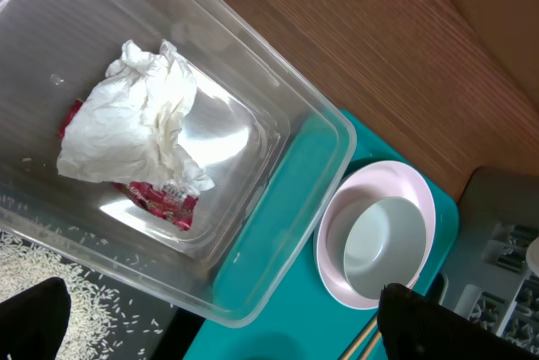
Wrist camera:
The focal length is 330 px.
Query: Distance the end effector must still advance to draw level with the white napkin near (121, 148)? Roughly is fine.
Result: 17 cm
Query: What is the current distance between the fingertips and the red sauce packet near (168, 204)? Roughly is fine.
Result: 19 cm
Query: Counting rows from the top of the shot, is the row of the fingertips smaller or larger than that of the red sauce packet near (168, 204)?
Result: larger
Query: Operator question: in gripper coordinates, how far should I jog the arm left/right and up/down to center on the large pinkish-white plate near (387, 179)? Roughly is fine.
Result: right by 20 cm / down by 10 cm
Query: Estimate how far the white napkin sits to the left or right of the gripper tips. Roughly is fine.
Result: left by 8 cm
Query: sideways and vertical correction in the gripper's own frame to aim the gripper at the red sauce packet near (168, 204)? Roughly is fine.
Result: left by 5 cm / down by 7 cm
